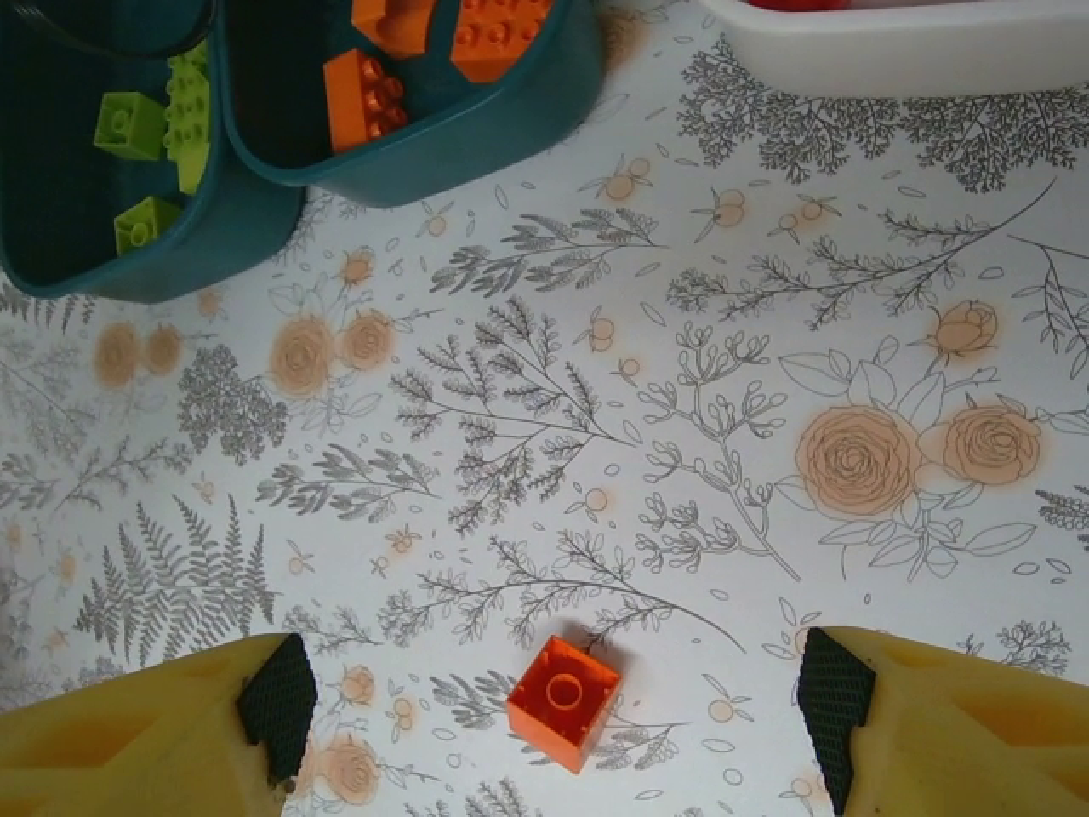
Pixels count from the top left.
Query: If you scatter-plot the objects' pixel coordinates on matplotlib's default y-up axes without inverting them, which of the orange lego at (557,707) or the orange brick at (395,24) is plotted higher?
Result: the orange lego
Query: If the photo is cropped starting at the upper edge, would the orange brick at (395,24) be removed before the orange lego at (557,707)?
Result: yes
